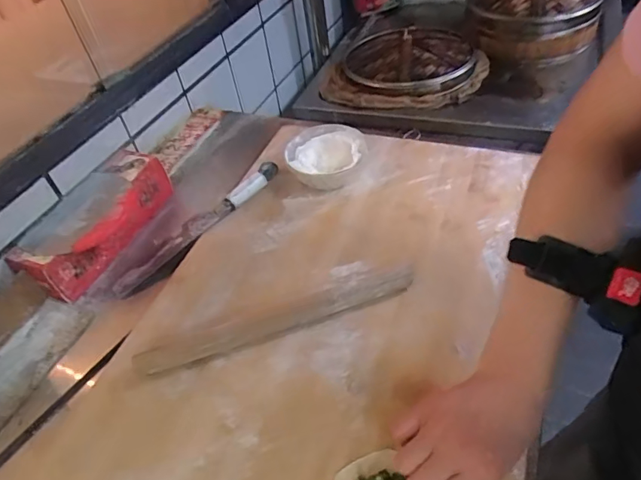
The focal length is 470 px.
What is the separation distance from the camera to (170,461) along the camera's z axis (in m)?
0.44

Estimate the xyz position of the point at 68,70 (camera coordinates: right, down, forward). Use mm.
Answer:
(-586, -394, 1095)

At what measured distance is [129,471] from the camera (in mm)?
439

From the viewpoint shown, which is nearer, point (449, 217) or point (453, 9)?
point (449, 217)

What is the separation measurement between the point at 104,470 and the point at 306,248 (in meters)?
0.32

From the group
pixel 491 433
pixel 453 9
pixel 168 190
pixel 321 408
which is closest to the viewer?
pixel 491 433

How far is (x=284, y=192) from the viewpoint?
687 mm

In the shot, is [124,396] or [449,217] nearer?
[124,396]

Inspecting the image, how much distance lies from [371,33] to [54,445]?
105.2cm

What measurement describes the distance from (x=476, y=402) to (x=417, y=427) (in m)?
0.05

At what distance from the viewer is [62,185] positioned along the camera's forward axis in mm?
639

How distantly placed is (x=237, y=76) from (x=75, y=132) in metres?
0.39

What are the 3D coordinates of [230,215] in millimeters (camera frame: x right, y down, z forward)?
(-126, -35, 660)

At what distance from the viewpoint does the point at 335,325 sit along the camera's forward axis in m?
0.53

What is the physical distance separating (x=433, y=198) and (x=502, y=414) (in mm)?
351

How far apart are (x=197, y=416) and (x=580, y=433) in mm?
556

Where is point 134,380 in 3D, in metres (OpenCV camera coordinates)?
(-0.194, 0.147, 0.493)

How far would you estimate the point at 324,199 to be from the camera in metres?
0.67

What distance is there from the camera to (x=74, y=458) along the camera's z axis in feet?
1.48

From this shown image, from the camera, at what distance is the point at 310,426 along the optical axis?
455 millimetres

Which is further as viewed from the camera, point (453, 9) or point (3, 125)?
point (453, 9)

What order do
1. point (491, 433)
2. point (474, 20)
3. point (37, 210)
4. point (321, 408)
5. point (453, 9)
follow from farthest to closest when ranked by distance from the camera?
point (453, 9), point (474, 20), point (37, 210), point (321, 408), point (491, 433)

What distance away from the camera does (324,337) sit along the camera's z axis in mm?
520
